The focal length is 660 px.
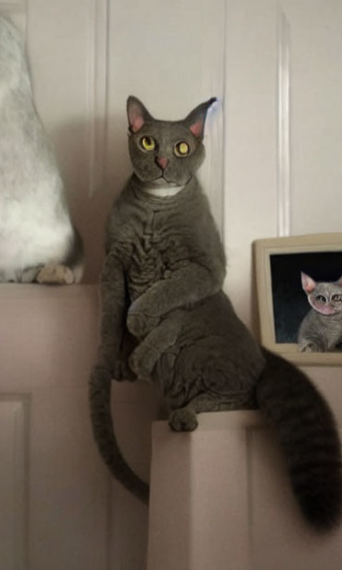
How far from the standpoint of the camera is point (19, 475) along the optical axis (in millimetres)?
1171

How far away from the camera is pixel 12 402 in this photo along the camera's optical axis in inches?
45.6

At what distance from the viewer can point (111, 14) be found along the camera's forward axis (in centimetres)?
127

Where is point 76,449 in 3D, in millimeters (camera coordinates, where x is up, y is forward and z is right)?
(-293, 1171, -169)

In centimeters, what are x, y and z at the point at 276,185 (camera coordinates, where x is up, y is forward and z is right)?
(19, 127, 20)

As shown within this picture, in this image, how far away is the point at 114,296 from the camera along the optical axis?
42.2 inches

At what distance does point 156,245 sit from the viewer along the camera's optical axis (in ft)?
3.54

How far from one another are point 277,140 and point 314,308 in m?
0.33

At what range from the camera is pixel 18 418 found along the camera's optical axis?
3.83ft

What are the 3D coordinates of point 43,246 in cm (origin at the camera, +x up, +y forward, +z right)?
(7, 117, -23)

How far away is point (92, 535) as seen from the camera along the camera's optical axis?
46.1 inches

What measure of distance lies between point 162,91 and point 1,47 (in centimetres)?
31

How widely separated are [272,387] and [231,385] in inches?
2.5

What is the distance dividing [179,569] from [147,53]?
92cm

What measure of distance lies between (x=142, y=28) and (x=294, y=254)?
0.53 metres

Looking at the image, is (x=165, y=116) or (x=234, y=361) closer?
(x=234, y=361)

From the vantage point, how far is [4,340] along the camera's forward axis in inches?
44.5

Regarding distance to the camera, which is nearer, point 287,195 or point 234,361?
point 234,361

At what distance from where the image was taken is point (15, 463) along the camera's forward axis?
1.17m

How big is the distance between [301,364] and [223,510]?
310mm
